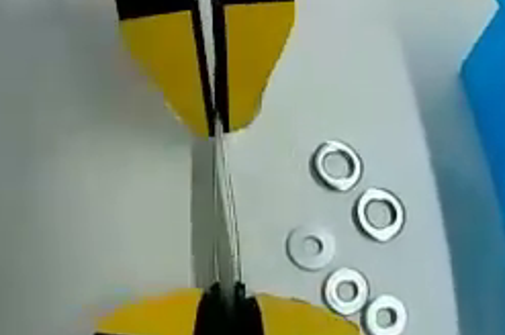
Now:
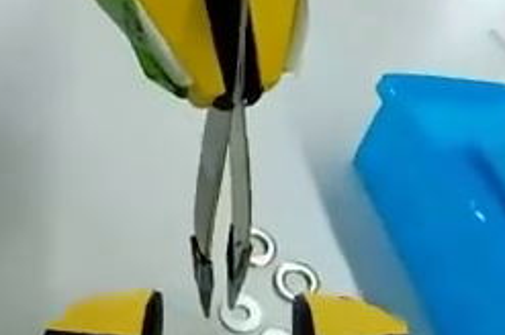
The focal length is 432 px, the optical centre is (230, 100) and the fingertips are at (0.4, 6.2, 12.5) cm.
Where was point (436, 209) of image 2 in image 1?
out of view
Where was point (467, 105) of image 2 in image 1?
out of view
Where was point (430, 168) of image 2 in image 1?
out of view
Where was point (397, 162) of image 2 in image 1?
out of view
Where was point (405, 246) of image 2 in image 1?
[504, 183]
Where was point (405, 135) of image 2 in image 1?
out of view
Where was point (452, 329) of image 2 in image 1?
out of view
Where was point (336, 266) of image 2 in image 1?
[426, 198]
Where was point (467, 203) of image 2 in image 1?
out of view
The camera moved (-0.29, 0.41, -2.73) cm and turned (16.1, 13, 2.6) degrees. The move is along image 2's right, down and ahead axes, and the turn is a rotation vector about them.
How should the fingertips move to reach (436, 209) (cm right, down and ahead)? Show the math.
In image 1: out of view, so can't triangulate
Estimated depth ~ 16.0 cm
Right of the camera ~ 8.5 cm
Down from the camera ~ 4.5 cm
From the fingertips = (right, down, depth) - fingertips = (8.5, 4.5, 16.0) - (0.4, 6.2, 12.5) = (8.1, -1.7, 3.5) cm
If I closed now, would that point be between the fingertips? no
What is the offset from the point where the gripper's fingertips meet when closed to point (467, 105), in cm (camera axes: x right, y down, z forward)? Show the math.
In image 1: out of view, so can't triangulate
Estimated depth ~ 22.7 cm
Right of the camera ~ 13.9 cm
Down from the camera ~ 0.3 cm
From the fingertips = (right, down, depth) - fingertips = (13.9, 0.3, 22.7) - (0.4, 6.2, 12.5) = (13.5, -5.9, 10.2) cm
If I closed now, would that point be between the fingertips? no
